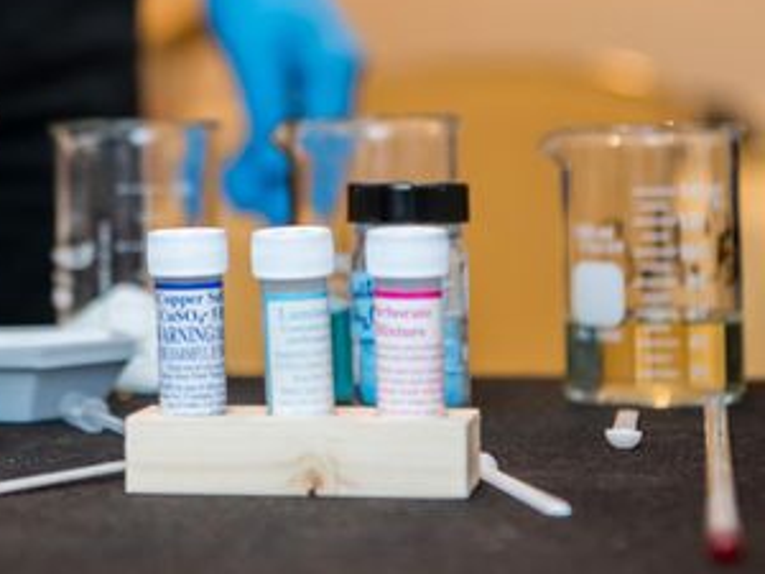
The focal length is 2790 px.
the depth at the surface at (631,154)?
90.6 centimetres
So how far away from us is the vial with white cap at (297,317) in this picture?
74.1 centimetres
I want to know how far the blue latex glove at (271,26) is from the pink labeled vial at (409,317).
42.8 centimetres
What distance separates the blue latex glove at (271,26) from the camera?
114.7 centimetres
